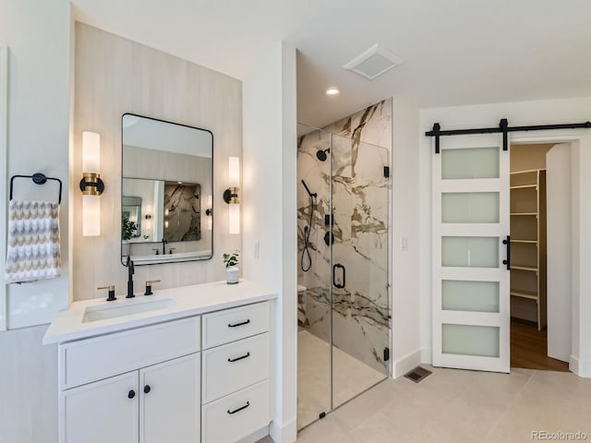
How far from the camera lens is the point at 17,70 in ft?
4.60

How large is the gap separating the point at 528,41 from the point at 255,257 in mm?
2347

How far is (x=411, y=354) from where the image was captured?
2.75 m

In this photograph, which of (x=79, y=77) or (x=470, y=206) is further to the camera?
(x=470, y=206)

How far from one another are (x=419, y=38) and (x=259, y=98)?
1128mm

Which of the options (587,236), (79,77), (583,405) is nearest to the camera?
(79,77)

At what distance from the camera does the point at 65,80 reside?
1.49 m

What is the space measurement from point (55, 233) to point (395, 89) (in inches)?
105

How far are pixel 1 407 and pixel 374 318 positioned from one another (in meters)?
2.66

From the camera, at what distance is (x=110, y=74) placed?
1.74m

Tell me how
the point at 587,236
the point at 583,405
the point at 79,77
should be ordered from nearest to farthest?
the point at 79,77
the point at 583,405
the point at 587,236

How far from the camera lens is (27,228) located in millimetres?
1351

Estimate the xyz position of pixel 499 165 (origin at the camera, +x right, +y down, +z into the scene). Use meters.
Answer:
(2.02, -0.55, 2.70)

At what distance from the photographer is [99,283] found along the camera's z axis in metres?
1.71

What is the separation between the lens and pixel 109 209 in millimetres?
1746

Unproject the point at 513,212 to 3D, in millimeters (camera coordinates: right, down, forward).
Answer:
(3278, -132, 4082)

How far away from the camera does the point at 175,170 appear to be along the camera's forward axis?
2012 mm

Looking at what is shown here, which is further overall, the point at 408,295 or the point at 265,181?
the point at 408,295

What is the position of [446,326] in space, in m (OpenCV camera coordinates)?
(1.57, 1.09, 2.83)

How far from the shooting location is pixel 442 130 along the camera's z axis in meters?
2.83

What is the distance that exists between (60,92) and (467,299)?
3.66 m

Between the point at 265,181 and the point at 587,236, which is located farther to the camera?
the point at 587,236

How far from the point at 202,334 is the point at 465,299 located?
263cm
